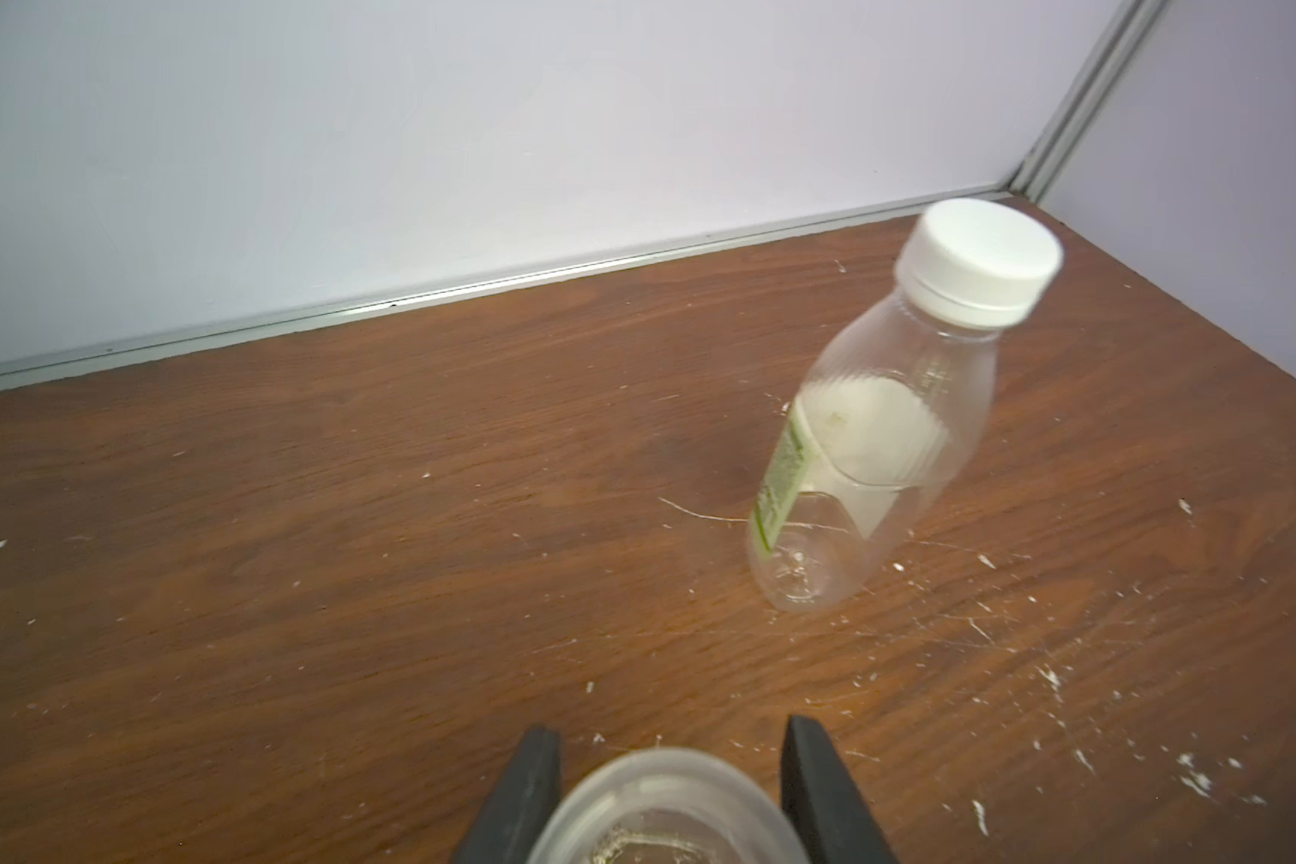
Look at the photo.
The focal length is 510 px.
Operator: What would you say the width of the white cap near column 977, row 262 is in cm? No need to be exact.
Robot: approximately 4 cm
